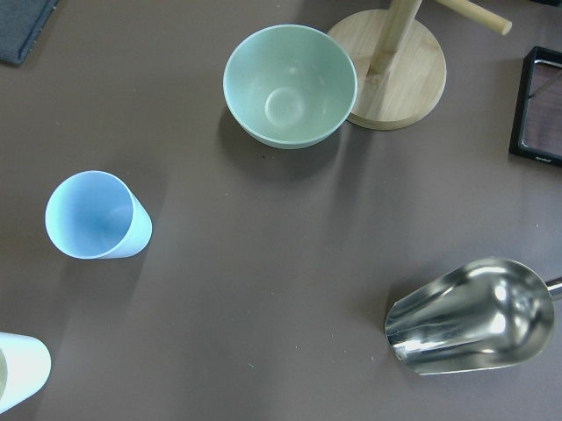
Distance of the metal scoop @ [471, 316] from the lens? Reply in plain English. -> I'd say 15.1 inches.
Depth of pixel [533, 171] from the viewer? Reply in plain English. -> Approximately 17.6 inches.
Compute the depth of pixel [272, 187] in camera coordinates. Reply in plain English. -> 17.3 inches.
Depth of pixel [140, 57] from the viewer? Reply in plain English. -> 18.8 inches from the camera.
Find the distance between pixel [97, 289] and the camera. Reply in plain English. -> Its depth is about 16.2 inches.
Guess how far pixel [87, 346] is from the lens. Reply in plain English. -> The camera is 15.7 inches from pixel [87, 346].
Give me the range from the camera to pixel [57, 157]. Reply in plain English. -> Its depth is about 17.6 inches.
